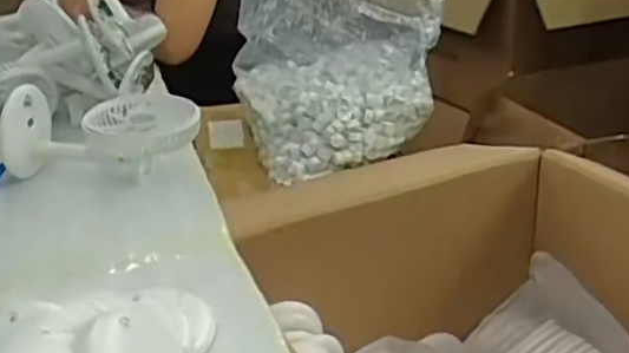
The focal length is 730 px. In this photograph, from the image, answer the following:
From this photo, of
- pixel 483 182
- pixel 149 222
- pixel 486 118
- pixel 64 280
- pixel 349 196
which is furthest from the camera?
pixel 486 118

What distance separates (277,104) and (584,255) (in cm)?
52.3

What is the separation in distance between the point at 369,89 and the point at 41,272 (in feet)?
1.700

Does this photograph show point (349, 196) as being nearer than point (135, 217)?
No

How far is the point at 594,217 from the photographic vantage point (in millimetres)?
1038

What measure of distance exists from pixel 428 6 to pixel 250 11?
12.28 inches

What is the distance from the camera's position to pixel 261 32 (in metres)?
1.243

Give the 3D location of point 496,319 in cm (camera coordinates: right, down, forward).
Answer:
(25.1, 19.7, 100.9)

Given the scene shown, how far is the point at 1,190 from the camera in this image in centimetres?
86.3

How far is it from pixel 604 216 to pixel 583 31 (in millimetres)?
514

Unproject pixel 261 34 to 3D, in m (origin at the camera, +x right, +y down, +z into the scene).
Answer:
(-0.090, -0.241, 1.250)

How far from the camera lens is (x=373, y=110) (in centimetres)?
104.3

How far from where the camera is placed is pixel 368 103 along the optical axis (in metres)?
1.042

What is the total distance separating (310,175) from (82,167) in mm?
319

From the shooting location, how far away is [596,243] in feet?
3.533

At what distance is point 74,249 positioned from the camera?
0.753m

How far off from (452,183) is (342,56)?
1.215 feet

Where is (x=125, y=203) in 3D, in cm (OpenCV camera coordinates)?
(-21.5, 3.1, 83.9)

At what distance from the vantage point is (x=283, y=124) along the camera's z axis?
109.4 centimetres

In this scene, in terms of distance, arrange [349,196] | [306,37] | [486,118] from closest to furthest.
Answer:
[349,196]
[306,37]
[486,118]

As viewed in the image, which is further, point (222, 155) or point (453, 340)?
point (222, 155)

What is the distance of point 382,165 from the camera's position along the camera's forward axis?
1.061m
